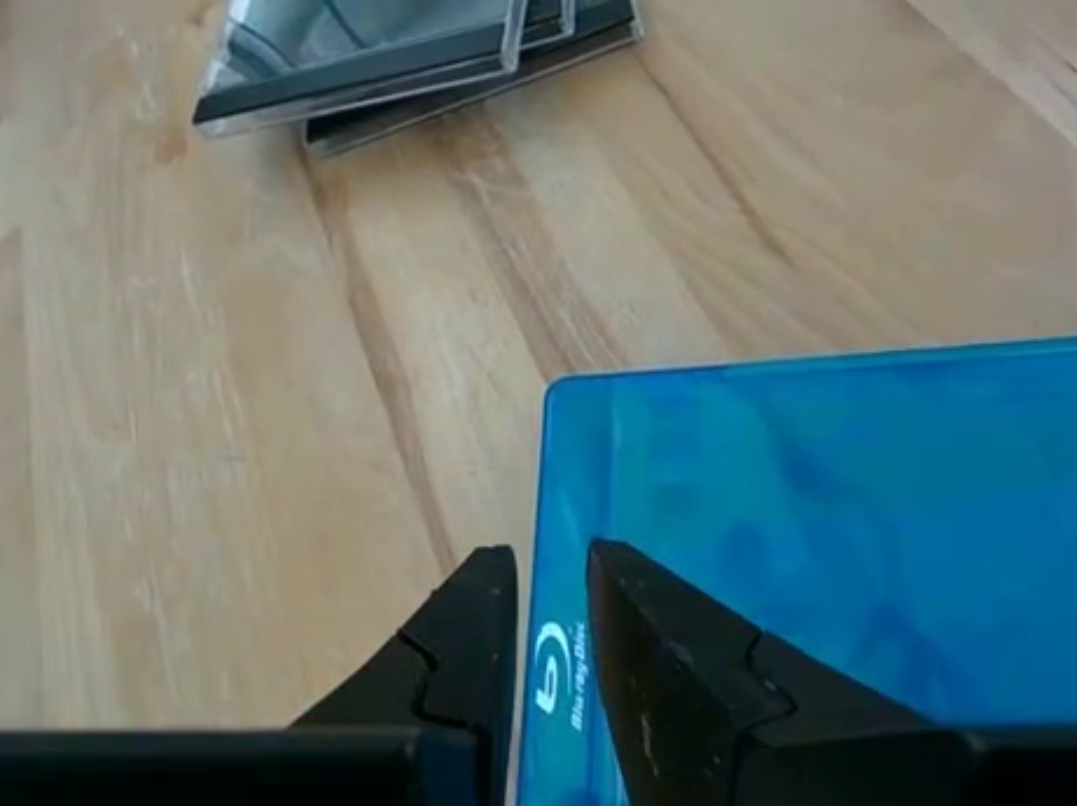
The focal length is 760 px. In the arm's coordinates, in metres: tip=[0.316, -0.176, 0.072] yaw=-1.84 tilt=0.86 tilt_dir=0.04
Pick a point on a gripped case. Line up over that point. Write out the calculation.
Gripped case: at (886, 582)
Where the gripper would land: (629, 652)
Error right in the image ≈ 0.053 m
Error up in the image ≈ 0.005 m
Image right, in the arm's axes = (cos(yaw), sin(yaw)) = (cos(-1.84), sin(-1.84)) = (-0.266, -0.964)
Image up, in the arm's axes = (-sin(yaw), cos(yaw)) = (0.964, -0.266)
Move = error right · image right + error up · image up = 0.053 · (-0.266, -0.964) + 0.005 · (0.964, -0.266) = (-0.009, -0.052) m
Target = tip + move = (0.316, -0.176) + (-0.009, -0.052) = (0.307, -0.228) m
Distance to move = √((-0.009)² + (-0.052)²) = 0.053 m
Already lined up (within 0.02 m)? 0.053 ≥ 0.02, so no
